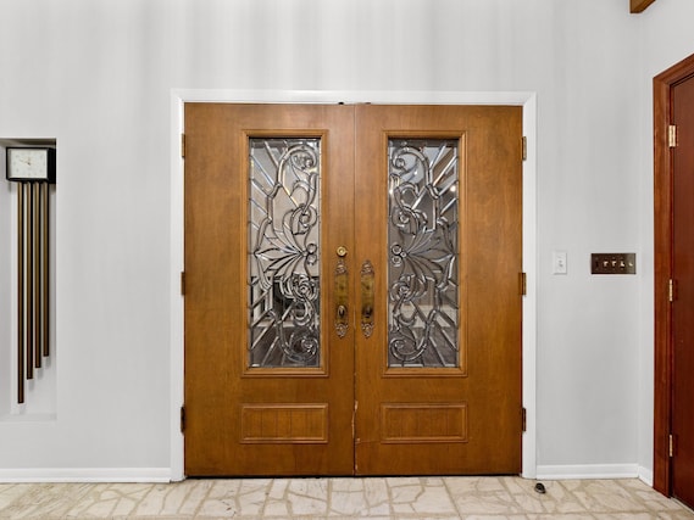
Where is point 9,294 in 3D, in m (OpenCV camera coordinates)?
(-1.71, 0.17, 2.36)

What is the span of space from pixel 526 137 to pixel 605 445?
1596 mm

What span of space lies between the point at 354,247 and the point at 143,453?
4.75 ft

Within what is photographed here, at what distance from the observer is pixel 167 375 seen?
2280 millimetres

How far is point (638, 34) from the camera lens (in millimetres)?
2291

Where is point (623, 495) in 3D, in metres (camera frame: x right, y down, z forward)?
(1.29, 1.10, 2.15)

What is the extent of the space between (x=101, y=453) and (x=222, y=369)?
709mm

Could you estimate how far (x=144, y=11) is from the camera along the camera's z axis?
7.41ft

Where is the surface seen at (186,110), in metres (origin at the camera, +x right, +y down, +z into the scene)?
(-0.79, -0.74, 2.29)

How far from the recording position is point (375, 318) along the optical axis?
2.30 m

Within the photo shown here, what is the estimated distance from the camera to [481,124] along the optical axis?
2294mm

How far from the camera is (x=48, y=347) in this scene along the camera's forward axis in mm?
2388

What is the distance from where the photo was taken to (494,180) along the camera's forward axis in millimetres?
2294

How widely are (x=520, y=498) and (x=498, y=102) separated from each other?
189 centimetres

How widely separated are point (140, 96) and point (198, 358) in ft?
4.32

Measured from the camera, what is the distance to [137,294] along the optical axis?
2.28 meters

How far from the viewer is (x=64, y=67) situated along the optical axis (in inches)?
88.7

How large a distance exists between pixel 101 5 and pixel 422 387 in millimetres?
2452
